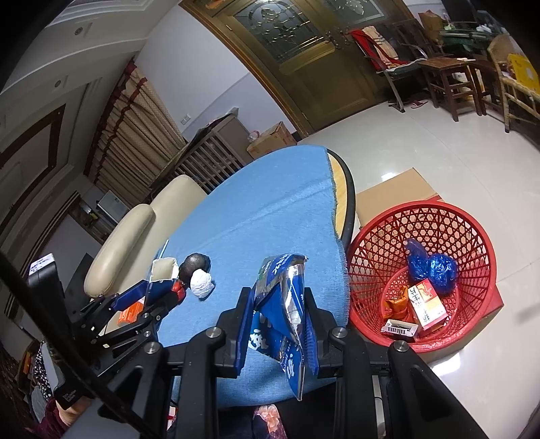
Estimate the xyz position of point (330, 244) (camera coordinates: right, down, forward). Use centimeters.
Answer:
(8.1, 1.1, 28.6)

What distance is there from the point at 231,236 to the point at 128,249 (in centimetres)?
58.9

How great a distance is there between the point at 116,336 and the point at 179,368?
123 mm

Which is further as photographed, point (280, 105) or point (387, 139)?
point (280, 105)

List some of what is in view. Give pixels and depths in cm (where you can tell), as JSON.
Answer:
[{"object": "red mesh basket", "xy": [438, 216]}, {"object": "crumpled blue foil bag", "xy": [280, 311], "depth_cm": 10.1}]

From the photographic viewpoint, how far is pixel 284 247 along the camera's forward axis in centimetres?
34.9

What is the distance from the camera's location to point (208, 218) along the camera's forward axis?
71.8 centimetres

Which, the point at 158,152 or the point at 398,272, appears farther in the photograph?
the point at 158,152

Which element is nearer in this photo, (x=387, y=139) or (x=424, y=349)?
(x=424, y=349)

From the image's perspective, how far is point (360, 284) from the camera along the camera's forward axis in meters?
0.313

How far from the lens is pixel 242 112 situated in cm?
233.5

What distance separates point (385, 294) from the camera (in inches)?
13.67

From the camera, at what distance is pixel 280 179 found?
0.540 metres

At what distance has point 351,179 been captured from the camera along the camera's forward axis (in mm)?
360

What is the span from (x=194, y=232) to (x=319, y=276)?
577 mm

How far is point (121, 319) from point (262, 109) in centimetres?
262.5

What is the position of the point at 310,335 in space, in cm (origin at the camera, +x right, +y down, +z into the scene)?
(1.6, 4.3, 8.2)

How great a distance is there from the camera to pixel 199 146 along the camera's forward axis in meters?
2.056
